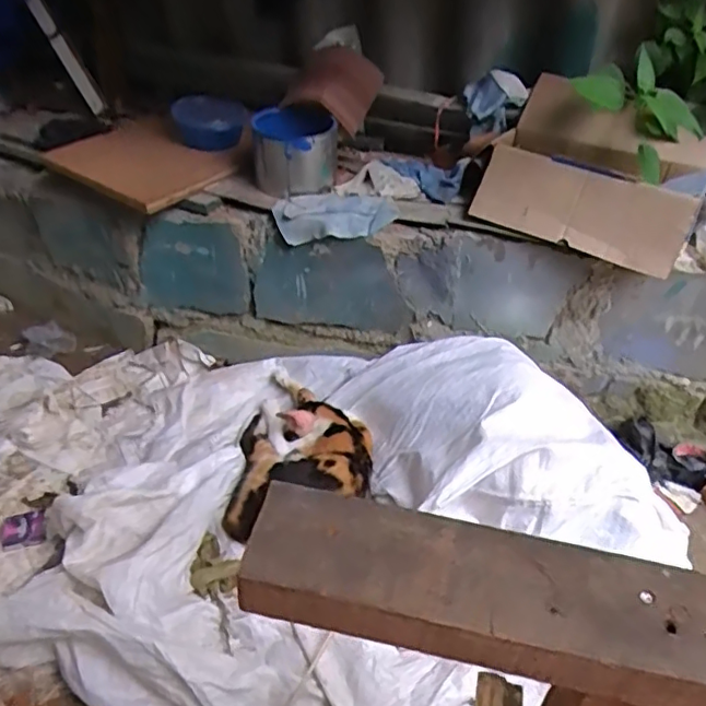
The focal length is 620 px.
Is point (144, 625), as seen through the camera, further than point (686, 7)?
No

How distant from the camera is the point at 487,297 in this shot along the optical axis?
1111 millimetres

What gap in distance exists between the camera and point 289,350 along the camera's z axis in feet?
4.062

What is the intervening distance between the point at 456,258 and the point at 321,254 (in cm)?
24.0

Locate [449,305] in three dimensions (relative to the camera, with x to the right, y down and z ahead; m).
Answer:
(0.174, -0.085, 1.119)

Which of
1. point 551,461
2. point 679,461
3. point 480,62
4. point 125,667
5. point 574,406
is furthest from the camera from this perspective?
point 480,62

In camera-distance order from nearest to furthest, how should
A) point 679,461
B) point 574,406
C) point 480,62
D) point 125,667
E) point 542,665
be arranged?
point 542,665 < point 125,667 < point 574,406 < point 679,461 < point 480,62

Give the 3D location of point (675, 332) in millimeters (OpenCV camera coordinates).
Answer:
(550, -34, 1062)

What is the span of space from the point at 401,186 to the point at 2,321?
0.979 m

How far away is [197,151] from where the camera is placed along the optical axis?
1.243 meters

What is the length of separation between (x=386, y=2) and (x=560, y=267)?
663mm

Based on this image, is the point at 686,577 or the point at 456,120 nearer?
the point at 686,577

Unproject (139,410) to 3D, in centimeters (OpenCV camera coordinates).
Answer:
(-41.9, 11.3, 122.4)

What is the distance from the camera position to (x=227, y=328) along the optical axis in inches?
48.50

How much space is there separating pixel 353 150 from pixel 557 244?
0.515 metres

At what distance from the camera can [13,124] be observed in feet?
4.593

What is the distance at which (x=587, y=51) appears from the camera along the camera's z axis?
44.56 inches

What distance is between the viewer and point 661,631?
0.894 ft

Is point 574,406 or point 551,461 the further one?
point 574,406

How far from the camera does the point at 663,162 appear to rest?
101.6 centimetres

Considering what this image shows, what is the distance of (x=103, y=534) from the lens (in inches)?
35.94

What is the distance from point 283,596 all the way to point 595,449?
0.709 meters

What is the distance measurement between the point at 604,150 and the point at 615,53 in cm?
19.7
